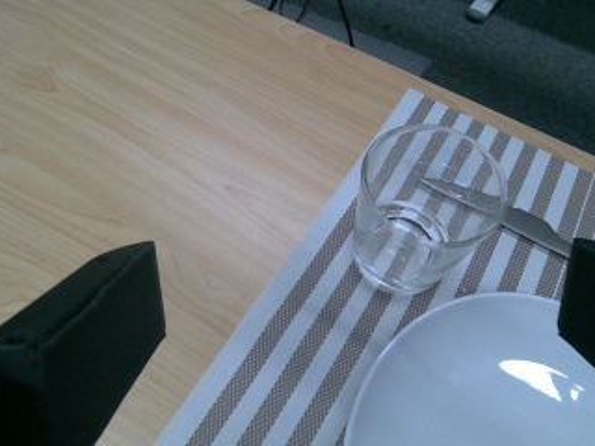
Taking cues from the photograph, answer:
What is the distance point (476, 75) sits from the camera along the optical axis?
1.288 m

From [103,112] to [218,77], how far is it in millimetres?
96

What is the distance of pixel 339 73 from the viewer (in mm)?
352

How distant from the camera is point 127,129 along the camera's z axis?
322 mm

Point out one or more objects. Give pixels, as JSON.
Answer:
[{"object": "glass", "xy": [430, 210]}]

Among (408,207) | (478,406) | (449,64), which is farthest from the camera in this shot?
(449,64)

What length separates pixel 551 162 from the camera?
305 mm

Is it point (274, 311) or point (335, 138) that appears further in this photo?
point (335, 138)

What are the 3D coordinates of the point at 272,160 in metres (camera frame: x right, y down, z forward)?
(-0.018, -0.047, 0.307)

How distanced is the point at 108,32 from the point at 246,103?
0.505 ft

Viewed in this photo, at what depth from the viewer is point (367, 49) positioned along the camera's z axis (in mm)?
1347

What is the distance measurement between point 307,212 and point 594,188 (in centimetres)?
22.1

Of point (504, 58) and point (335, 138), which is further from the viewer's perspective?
point (504, 58)

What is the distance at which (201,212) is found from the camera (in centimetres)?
28.6

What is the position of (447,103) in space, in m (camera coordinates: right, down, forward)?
(0.128, -0.103, 0.337)

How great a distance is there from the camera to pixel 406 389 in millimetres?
221

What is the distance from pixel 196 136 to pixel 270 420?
0.688ft

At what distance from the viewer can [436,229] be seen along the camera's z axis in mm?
267
